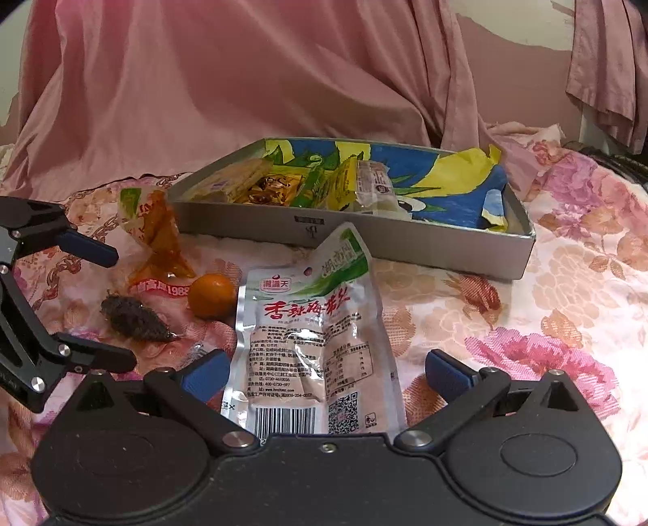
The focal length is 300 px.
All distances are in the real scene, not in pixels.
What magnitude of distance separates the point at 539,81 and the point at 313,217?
620 millimetres

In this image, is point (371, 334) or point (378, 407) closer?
point (378, 407)

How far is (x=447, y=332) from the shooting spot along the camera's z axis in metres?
0.16

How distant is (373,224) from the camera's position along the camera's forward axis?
206 mm

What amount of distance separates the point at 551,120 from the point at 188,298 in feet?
2.41

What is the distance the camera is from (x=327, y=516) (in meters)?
0.04

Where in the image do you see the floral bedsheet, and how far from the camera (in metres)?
(546,304), 0.184 metres

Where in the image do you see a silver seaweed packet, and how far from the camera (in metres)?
[312,336], 0.168 metres

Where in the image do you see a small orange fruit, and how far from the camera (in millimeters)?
[211, 295], 181 millimeters

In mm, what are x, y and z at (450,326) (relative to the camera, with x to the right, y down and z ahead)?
(73, 28, 167)

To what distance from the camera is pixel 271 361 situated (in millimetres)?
153

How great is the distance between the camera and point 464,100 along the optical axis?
1.146 ft

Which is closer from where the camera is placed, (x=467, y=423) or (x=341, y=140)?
(x=467, y=423)

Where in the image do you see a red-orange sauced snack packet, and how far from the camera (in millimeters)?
(158, 242), 219 millimeters

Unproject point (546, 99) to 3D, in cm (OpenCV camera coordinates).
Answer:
(46.9, -38.5, 43.0)

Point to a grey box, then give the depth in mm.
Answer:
(405, 242), 206 mm

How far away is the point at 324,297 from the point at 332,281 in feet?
0.04

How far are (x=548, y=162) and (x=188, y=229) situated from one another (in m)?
0.47

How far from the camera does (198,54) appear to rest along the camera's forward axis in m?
0.37

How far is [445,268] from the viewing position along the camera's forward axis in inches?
8.17

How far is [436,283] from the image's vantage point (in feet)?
0.65

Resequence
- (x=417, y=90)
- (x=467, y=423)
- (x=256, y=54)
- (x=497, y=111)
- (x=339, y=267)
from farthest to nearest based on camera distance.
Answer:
(x=497, y=111) → (x=417, y=90) → (x=256, y=54) → (x=339, y=267) → (x=467, y=423)
